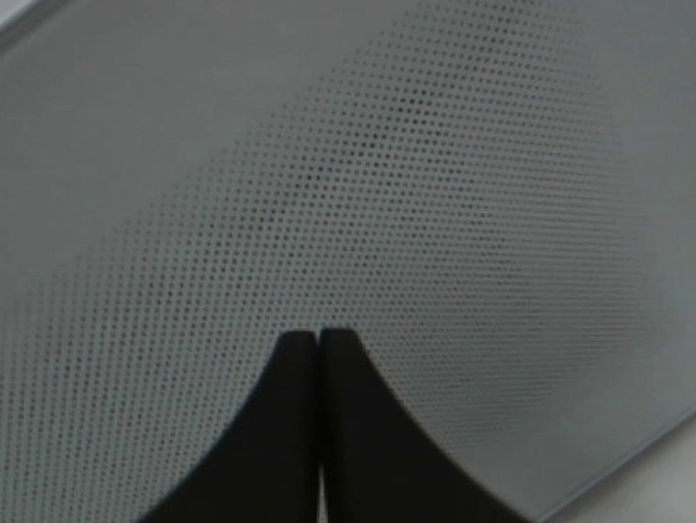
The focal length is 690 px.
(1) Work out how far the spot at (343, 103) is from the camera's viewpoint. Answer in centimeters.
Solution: 15.6 cm
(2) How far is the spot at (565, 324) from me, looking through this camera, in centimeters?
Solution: 21.4 cm
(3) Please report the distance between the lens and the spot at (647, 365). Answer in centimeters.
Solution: 24.1 cm
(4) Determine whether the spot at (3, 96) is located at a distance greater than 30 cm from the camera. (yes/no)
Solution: no
